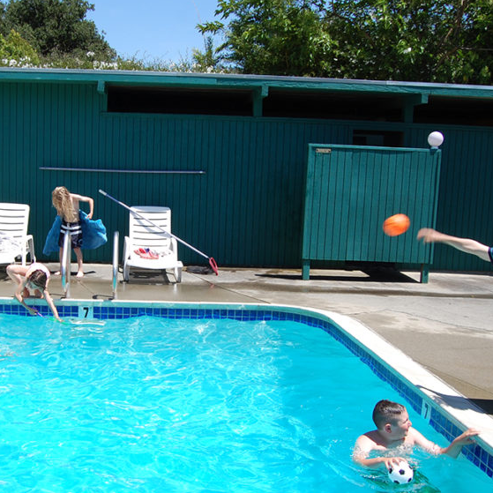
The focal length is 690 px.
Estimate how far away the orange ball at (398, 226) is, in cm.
543.8
